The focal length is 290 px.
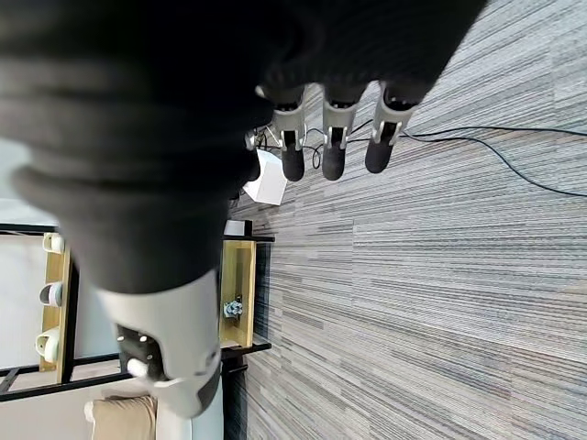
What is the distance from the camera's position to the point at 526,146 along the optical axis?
1.701ft

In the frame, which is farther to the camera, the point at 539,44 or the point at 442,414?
the point at 442,414

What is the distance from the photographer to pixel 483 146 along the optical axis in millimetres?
584

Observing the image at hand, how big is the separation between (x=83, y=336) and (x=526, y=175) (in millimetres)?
1404

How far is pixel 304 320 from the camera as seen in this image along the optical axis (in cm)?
106.7

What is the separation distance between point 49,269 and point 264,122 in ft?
4.473

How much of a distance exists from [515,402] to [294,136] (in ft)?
2.125

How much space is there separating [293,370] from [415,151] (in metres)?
0.874

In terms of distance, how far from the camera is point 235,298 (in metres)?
1.359

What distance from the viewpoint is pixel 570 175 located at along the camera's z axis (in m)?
0.462

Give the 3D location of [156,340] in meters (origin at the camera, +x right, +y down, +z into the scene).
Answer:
(-0.027, 0.023, 0.064)

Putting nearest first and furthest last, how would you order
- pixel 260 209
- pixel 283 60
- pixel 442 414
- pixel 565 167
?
pixel 283 60 < pixel 565 167 < pixel 442 414 < pixel 260 209

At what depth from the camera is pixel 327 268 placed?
975mm

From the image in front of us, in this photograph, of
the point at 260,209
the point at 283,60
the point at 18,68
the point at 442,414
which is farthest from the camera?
the point at 260,209

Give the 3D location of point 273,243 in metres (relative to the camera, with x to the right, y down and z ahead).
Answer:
(-0.024, 0.037, 1.295)

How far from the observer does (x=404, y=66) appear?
7.1 centimetres

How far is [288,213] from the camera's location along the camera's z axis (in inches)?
47.49

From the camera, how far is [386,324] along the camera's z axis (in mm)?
765

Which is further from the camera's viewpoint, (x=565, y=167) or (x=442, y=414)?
(x=442, y=414)

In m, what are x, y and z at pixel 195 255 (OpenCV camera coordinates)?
(-0.018, 0.004, 0.062)

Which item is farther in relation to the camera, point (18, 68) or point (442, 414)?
point (442, 414)

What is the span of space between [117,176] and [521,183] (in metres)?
0.675

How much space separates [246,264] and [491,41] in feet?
3.521
